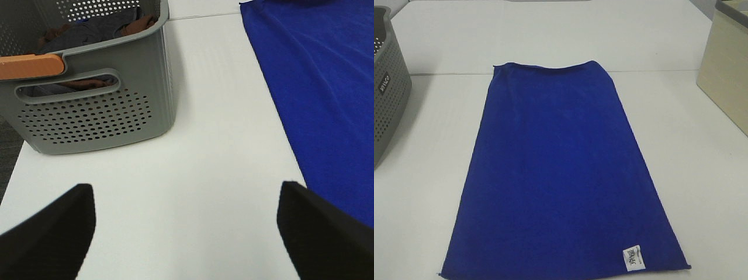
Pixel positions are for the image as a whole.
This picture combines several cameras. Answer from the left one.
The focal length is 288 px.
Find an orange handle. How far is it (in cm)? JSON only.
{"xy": [29, 66], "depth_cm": 30.2}
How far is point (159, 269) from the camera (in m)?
0.337
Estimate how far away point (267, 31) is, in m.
0.627
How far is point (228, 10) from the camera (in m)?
0.692
